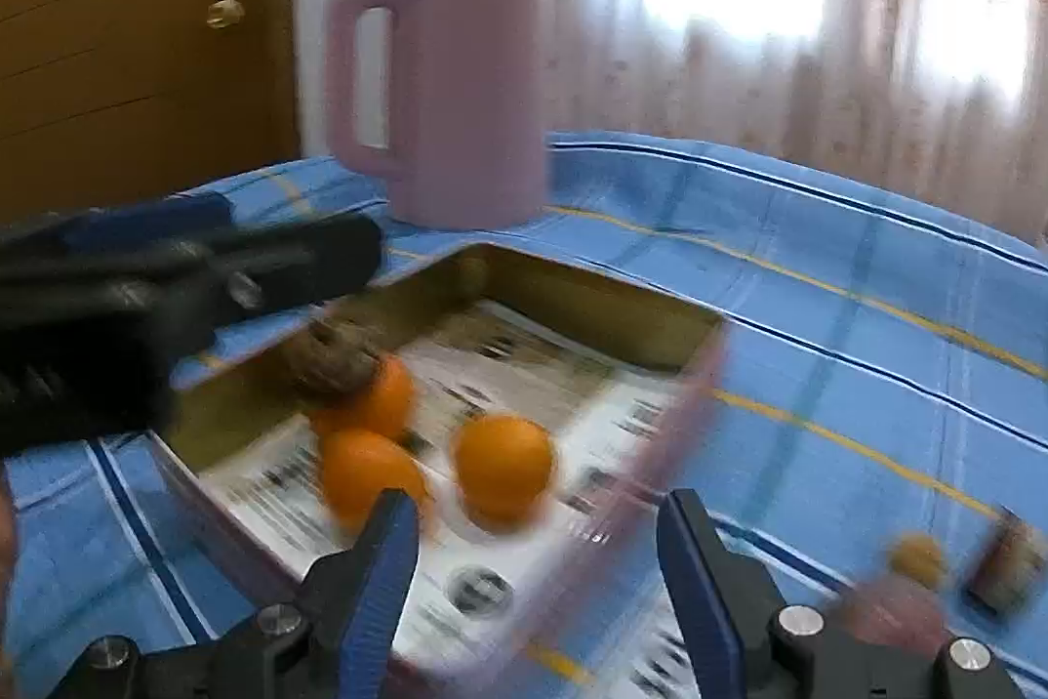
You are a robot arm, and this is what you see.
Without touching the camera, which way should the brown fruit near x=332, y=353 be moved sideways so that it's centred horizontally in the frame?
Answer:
Right.
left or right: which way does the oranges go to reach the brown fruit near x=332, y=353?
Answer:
Left.
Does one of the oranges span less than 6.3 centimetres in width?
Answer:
Yep.
